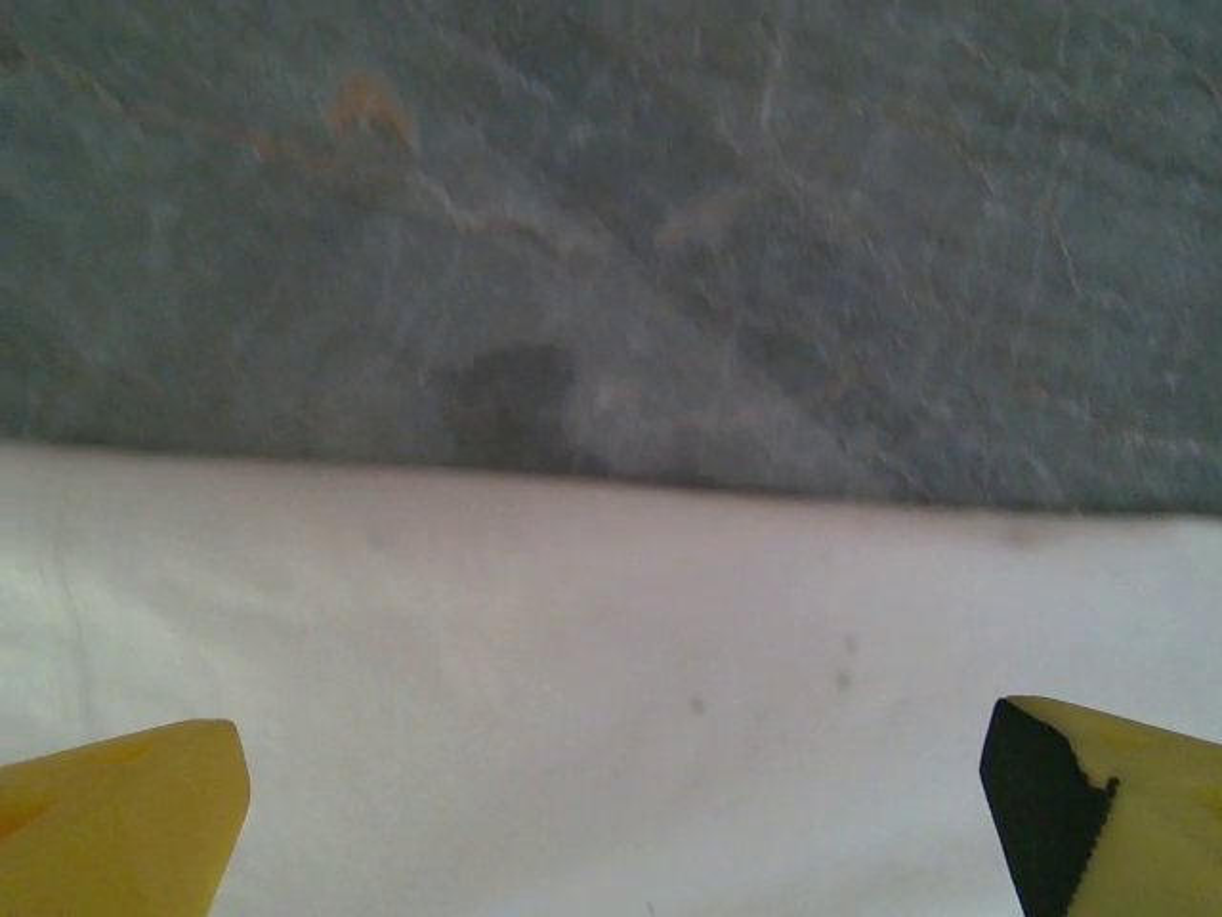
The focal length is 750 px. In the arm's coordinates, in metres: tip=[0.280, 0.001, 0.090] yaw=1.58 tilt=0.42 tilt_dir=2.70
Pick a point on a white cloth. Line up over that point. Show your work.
White cloth: at (516, 698)
Spot straight below the gripper: (547, 585)
Error right in the image ~ -0.008 m
Error up in the image ~ -0.027 m
Image right, in the arm's axes = (cos(yaw), sin(yaw)) = (cos(1.58), sin(1.58)) = (-0.009, 1.000)
Image up, in the arm's axes = (-sin(yaw), cos(yaw)) = (-1.000, -0.009)
Move = error right * image right + error up * image up = -0.008 * (-0.009, 1.000) + (-0.027) * (-1.000, -0.009) = (0.027, -0.008) m
Target = tip + move = (0.280, 0.001) + (0.027, -0.008) = (0.307, -0.007) m
Distance to move = sqrt(0.027**2 + (-0.008)**2) = 0.028 m
Lined up to begin with (within 0.02 m)? 0.028 >= 0.02, so no
